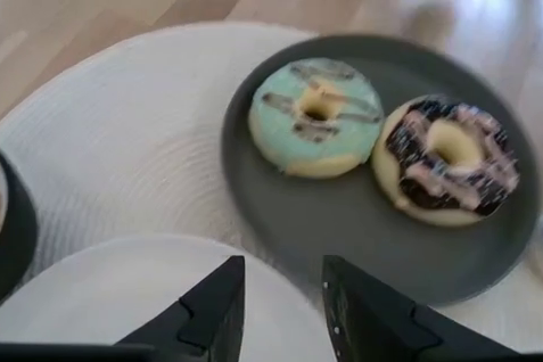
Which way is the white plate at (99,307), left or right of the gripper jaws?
left
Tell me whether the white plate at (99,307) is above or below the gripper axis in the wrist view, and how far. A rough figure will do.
down 62 mm
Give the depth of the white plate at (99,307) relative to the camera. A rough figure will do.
approx. 198 mm
